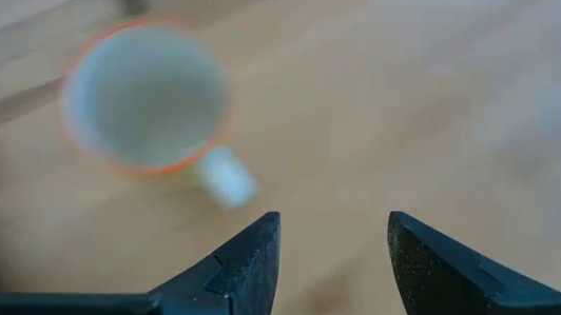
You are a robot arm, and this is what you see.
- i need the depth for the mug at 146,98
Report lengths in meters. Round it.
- 0.20m.
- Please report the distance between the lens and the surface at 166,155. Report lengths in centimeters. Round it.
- 19cm.
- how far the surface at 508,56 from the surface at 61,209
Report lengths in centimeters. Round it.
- 44cm.
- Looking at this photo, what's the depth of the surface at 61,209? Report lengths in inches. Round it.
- 11in.
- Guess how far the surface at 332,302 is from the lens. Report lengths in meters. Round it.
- 0.27m.
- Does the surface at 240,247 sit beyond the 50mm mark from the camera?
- Yes.
